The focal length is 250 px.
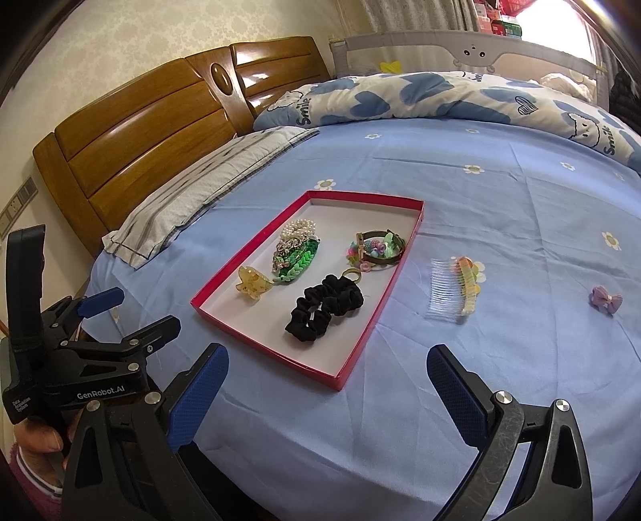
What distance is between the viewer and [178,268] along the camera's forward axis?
15.54 inches

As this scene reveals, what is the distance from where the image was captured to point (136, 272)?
1.427ft

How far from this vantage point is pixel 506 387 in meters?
0.154

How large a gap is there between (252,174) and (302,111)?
0.426 m

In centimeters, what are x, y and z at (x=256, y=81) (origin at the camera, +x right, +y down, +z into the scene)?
(-36.4, -102.0, 96.1)

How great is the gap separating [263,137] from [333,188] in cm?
46.7

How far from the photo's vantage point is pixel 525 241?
0.261m

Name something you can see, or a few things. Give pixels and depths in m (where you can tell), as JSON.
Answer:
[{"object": "purple bow", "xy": [605, 299]}, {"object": "black scrunchie", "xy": [325, 307], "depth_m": 0.240}, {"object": "clear comb", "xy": [455, 287]}, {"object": "red-rimmed tray", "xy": [277, 353]}]

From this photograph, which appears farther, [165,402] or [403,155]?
[403,155]

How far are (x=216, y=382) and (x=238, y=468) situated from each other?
5.54 inches

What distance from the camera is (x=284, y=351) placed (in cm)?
23.8

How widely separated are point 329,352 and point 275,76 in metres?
1.470

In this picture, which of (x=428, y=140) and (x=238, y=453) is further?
(x=428, y=140)

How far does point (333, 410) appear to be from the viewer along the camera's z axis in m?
0.183

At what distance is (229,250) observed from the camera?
1.308 feet

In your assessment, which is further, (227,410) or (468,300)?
(468,300)

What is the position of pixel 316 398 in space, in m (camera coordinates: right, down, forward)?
(-0.008, 0.106, 0.194)

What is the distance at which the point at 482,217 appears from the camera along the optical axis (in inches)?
12.41
